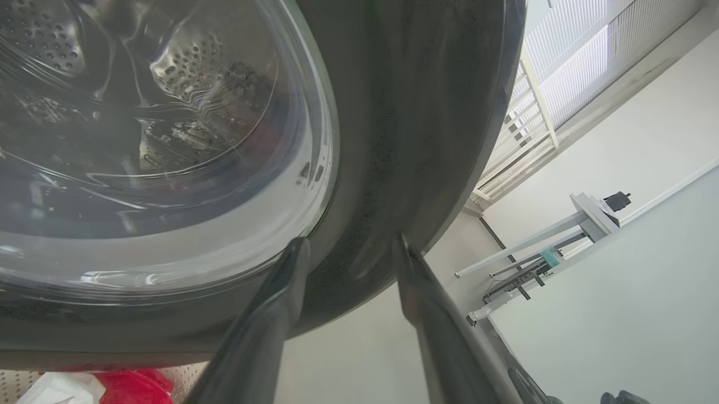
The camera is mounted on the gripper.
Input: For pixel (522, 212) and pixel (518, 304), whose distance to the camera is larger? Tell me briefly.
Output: Of pixel (522, 212) and pixel (518, 304), the more distant from the viewpoint is pixel (522, 212).
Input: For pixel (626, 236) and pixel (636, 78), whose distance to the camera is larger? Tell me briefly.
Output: Of pixel (626, 236) and pixel (636, 78), the more distant from the viewpoint is pixel (636, 78).
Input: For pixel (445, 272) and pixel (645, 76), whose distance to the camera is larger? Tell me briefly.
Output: Of pixel (445, 272) and pixel (645, 76), the more distant from the viewpoint is pixel (645, 76).
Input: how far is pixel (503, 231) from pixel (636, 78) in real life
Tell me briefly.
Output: Pixel (636, 78) and pixel (503, 231) sit about 148 cm from each other.
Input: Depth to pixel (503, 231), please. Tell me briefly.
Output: Along the camera's viewing axis, pixel (503, 231) is 238 cm out.
